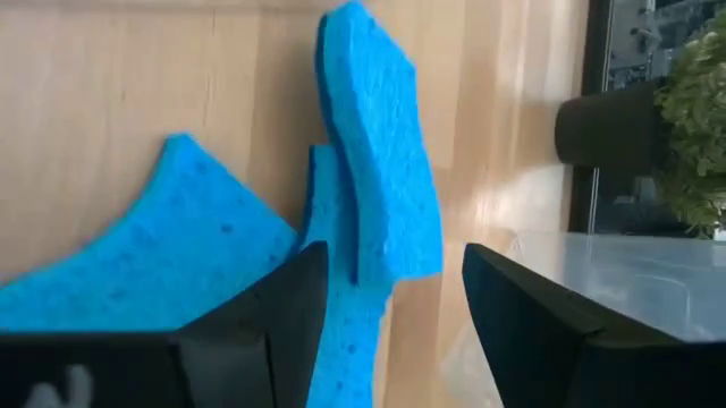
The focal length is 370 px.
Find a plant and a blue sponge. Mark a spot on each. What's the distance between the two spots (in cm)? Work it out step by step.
Plant: at (692, 95), depth ~ 24.3 cm
Blue sponge: at (200, 239), depth ~ 13.0 cm
Gap across the image ~ 29.1 cm
Depth gap = 24.3 - 13.0 = 11.3 cm
Total distance = sqrt(gap across the image**2 + depth gap**2) = sqrt(29.1**2 + 11.3**2) = 31.2 cm
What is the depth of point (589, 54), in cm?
39.1
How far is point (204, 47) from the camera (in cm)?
12.9
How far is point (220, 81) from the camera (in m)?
0.134
